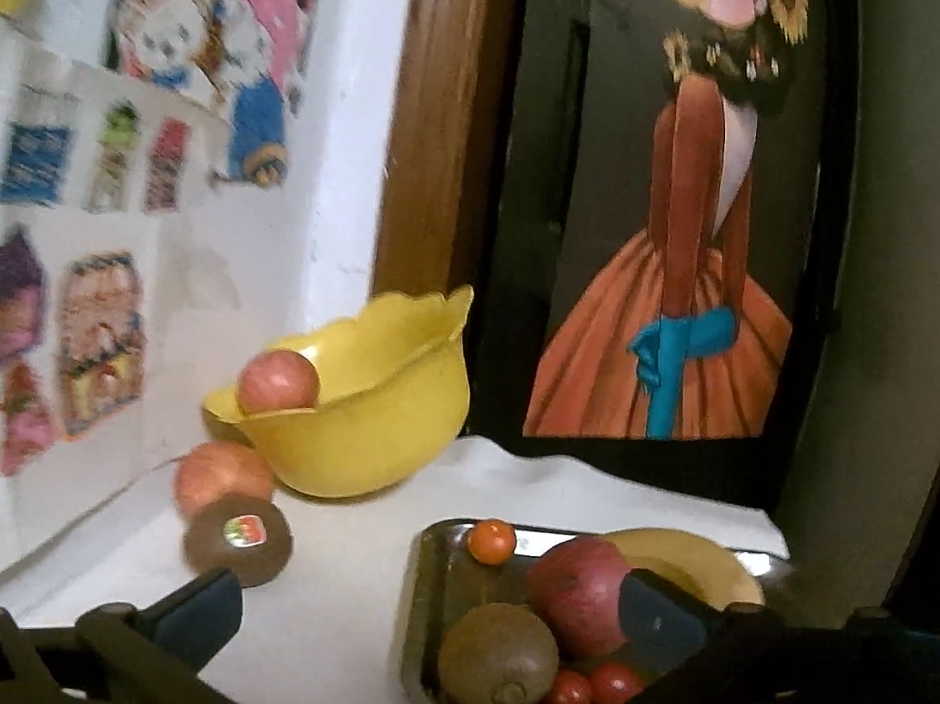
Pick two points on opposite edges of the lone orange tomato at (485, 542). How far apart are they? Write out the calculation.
True size ≈ 3.5 cm
Edge pixels: (465, 542), (516, 542)
Size in pixels = 516 − 465 = 51 px
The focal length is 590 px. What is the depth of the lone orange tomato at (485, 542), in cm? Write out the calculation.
Distance = focal length × true size ÷ size in pixels = 590 × 3.5 ÷ 51 = 40.5 cm
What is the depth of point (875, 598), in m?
0.972
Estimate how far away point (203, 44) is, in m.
0.319
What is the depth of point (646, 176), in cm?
81.0
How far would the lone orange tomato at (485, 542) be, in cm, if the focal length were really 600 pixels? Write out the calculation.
Distance = focal length × true size ÷ size in pixels = 600 × 3.5 ÷ 51 = 41.2 cm
